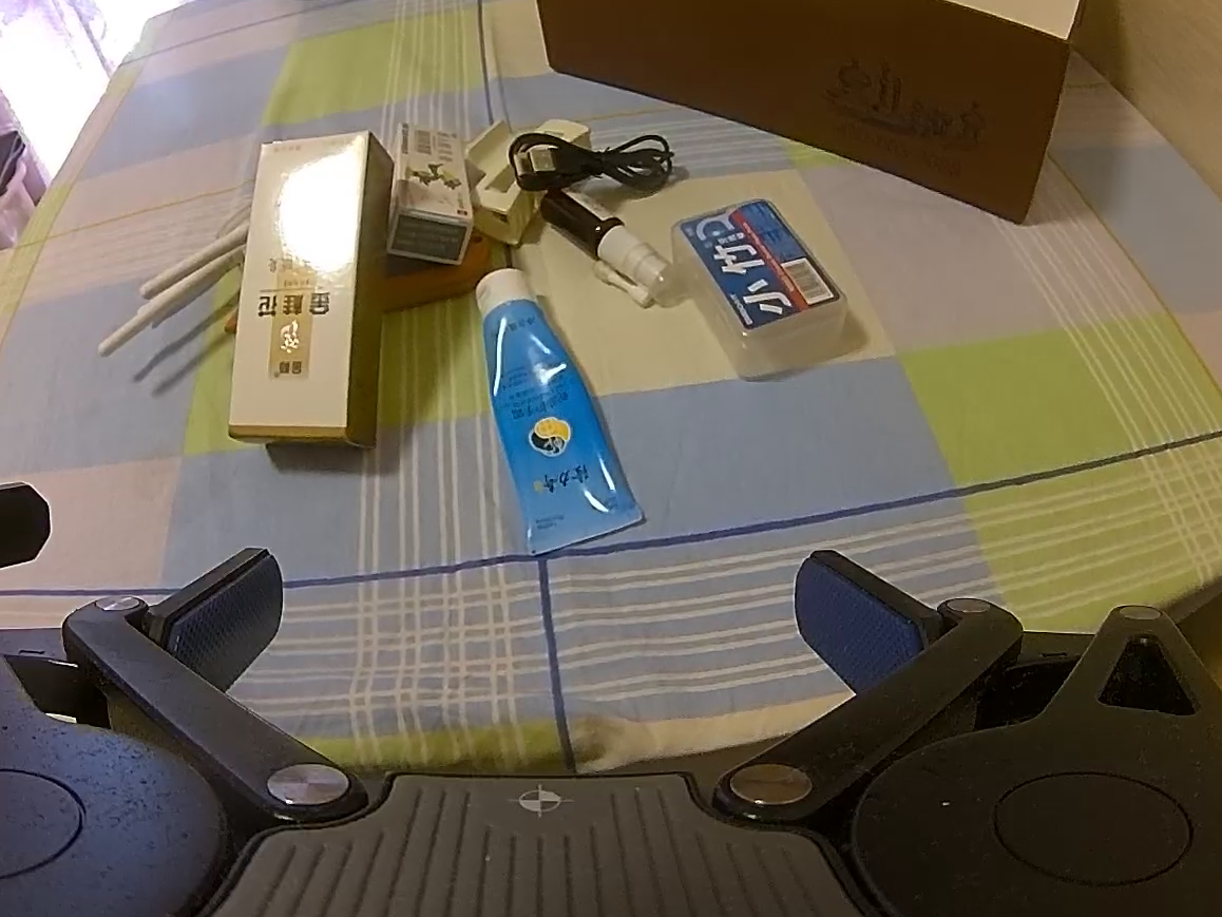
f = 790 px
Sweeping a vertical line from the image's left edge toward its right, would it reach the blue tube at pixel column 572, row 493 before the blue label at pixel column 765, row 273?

yes

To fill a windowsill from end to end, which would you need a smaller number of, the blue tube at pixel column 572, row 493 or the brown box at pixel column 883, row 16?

the brown box

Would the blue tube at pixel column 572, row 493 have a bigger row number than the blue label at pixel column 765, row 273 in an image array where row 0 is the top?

yes

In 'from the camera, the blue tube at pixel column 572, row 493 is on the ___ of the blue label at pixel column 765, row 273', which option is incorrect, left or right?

right

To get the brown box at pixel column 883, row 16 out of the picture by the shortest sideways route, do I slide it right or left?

right

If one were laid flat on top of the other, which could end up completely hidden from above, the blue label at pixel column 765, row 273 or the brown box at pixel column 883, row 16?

the blue label

